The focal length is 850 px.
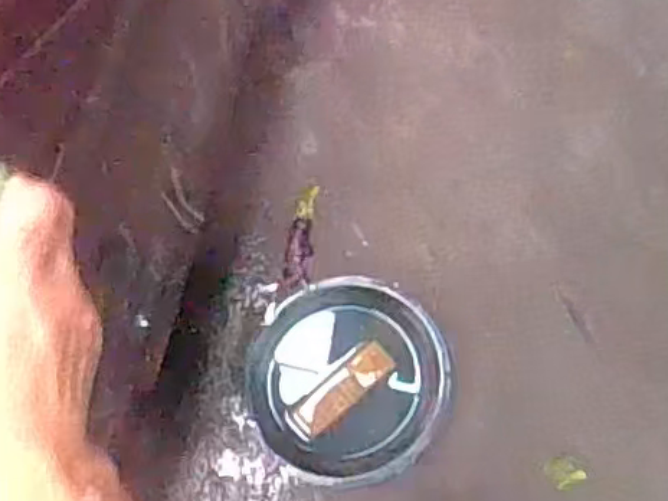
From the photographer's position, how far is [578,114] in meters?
1.433

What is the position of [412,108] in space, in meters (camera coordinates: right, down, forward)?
(0.125, -0.226, 1.361)

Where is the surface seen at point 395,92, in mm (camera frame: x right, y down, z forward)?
(98, -252, 1365)

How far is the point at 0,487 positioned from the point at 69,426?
0.038m

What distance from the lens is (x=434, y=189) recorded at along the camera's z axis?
1350 millimetres

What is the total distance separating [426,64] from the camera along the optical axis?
1.364 m

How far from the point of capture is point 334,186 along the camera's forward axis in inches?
53.75

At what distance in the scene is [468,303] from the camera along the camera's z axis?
1.321 meters

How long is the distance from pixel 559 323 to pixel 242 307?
48.4cm

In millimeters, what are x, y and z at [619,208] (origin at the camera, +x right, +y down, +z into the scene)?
(486, -72, 1456)

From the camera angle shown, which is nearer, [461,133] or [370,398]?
[370,398]

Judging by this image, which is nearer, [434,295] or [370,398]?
[370,398]

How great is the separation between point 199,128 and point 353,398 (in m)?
0.477

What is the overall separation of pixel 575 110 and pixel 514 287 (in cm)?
34.5

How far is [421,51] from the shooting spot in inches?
53.91

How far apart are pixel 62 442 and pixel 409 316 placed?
2.610ft

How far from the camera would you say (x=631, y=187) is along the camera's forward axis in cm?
144.0

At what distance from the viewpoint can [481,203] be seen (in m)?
1.326

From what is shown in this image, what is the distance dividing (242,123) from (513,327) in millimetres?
528

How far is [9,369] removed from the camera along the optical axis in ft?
1.212
